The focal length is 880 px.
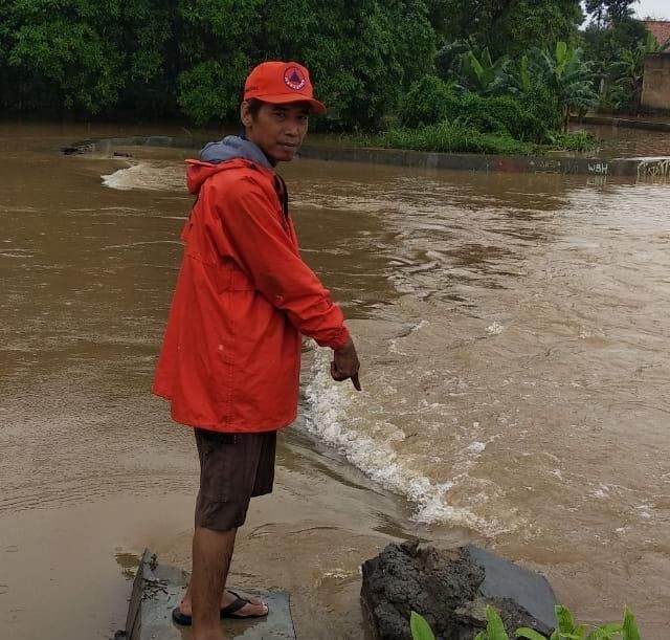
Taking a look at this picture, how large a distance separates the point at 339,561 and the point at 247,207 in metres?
1.64

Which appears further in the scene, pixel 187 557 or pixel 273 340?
pixel 187 557

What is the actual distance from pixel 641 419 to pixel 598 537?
1.60 meters

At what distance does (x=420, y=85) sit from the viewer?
24859mm

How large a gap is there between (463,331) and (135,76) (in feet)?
67.3

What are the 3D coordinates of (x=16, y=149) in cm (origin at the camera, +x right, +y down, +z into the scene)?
(-681, -365, 1877)

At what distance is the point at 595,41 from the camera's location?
4816cm

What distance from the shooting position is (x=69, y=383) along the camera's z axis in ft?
17.0

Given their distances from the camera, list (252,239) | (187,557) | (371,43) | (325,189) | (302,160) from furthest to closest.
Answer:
(371,43) → (302,160) → (325,189) → (187,557) → (252,239)

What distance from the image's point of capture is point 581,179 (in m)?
18.5

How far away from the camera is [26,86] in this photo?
26.5 m

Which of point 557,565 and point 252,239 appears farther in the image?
point 557,565

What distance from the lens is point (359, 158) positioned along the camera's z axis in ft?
64.6

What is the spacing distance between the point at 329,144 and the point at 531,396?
59.1ft

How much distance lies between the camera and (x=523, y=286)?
27.4 ft

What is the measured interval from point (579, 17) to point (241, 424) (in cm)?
3918

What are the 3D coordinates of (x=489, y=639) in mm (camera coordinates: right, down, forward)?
(378, 782, 2150)

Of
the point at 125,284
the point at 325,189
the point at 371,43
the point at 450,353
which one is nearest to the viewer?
the point at 450,353

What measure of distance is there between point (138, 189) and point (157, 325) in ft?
25.1

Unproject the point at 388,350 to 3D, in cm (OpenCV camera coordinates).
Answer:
(38, 22, 625)

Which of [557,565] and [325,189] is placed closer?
[557,565]

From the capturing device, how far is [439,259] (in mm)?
9570

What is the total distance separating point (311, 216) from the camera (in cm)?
1194
